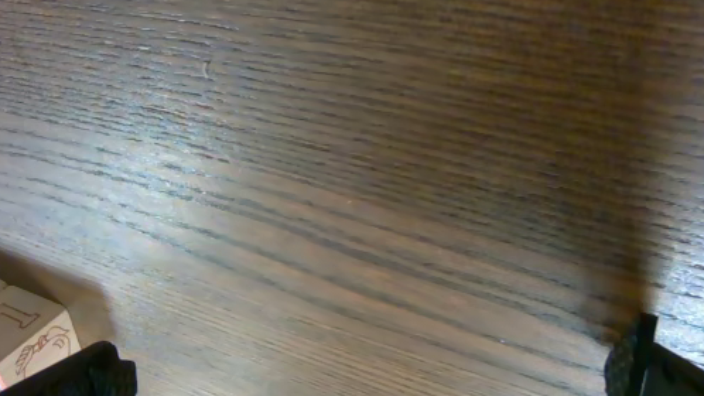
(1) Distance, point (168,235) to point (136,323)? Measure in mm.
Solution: About 52 mm
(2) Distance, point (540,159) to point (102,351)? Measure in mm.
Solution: About 91 mm
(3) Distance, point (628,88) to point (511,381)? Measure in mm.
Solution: About 78 mm
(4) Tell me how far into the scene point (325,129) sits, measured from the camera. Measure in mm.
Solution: About 101 mm
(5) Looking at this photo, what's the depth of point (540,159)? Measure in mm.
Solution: About 88 mm
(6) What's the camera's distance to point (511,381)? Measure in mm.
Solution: About 118 mm
